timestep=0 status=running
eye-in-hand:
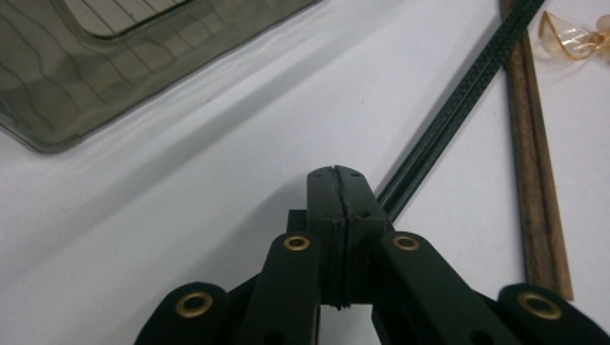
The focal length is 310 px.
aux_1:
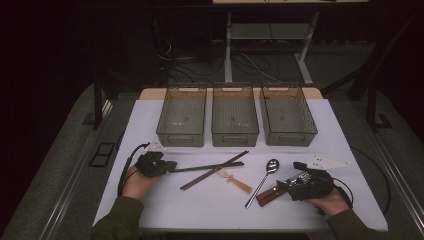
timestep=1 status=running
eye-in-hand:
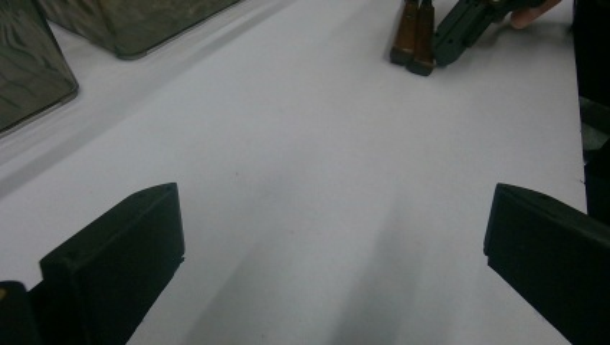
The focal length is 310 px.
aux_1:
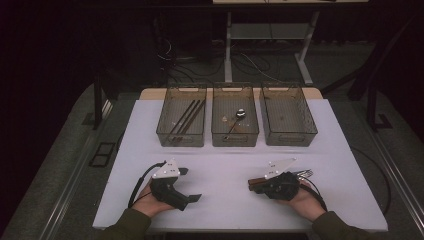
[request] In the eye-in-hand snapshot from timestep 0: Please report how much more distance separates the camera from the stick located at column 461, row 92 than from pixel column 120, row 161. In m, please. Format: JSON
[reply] {"answer_m": 0.029}
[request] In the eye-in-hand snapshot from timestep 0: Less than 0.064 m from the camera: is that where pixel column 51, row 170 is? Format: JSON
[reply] {"answer": false}
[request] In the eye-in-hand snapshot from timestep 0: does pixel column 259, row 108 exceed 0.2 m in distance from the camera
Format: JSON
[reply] {"answer": false}
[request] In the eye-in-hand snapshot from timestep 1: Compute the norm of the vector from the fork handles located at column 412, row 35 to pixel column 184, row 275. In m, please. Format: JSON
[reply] {"answer_m": 0.220}
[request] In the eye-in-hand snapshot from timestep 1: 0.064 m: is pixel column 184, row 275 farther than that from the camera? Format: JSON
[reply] {"answer": true}
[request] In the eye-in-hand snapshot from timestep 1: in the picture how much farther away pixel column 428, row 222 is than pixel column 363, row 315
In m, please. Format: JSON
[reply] {"answer_m": 0.030}
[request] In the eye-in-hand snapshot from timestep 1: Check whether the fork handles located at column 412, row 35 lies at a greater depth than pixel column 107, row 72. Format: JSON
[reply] {"answer": true}
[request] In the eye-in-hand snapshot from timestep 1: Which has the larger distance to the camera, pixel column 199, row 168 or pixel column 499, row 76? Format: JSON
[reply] {"answer": "pixel column 499, row 76"}
